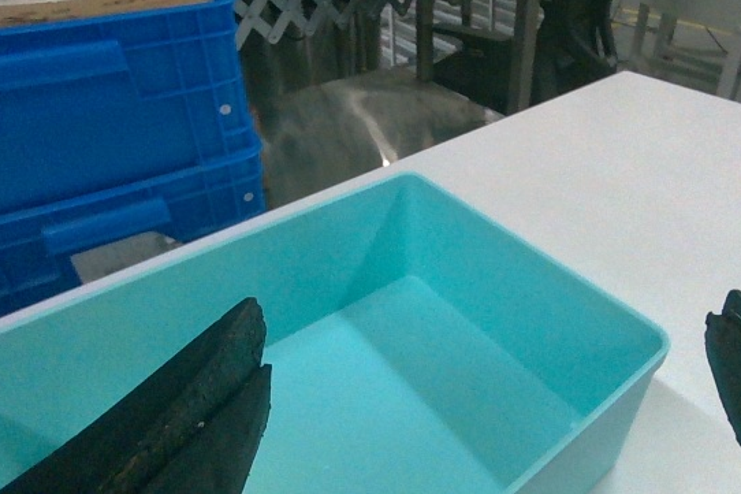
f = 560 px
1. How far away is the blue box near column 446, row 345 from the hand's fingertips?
32.9 cm in a straight line.
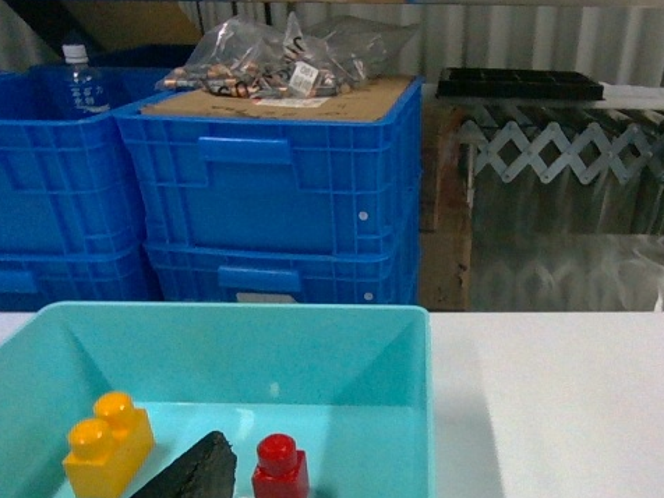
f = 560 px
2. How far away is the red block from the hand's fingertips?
30.0 cm in a straight line.
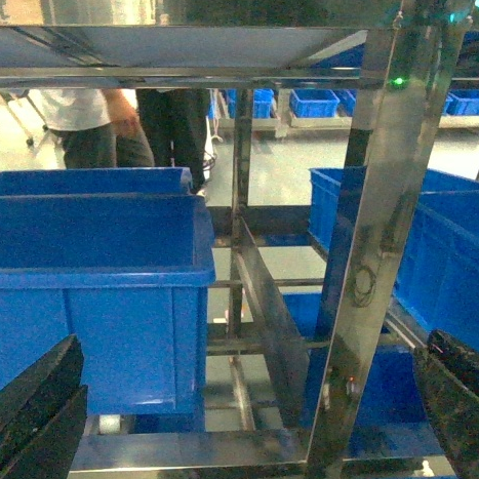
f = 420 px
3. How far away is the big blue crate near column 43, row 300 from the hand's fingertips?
33.2 cm in a straight line.
